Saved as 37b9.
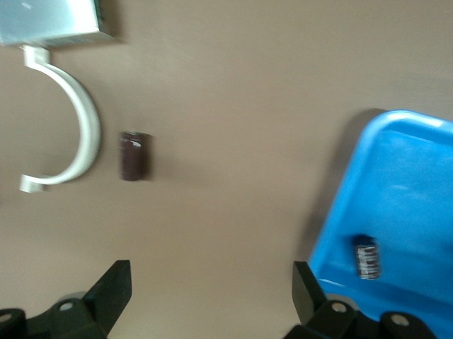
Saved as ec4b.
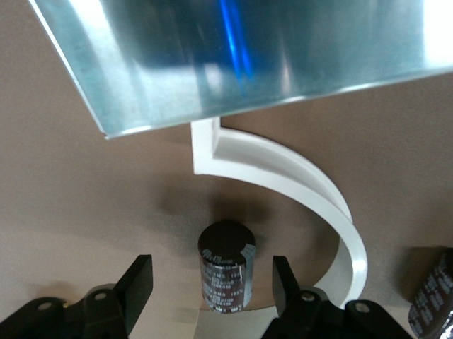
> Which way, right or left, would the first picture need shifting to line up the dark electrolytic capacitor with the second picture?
Left
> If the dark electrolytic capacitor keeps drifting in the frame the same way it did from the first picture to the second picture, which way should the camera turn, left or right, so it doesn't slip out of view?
Left
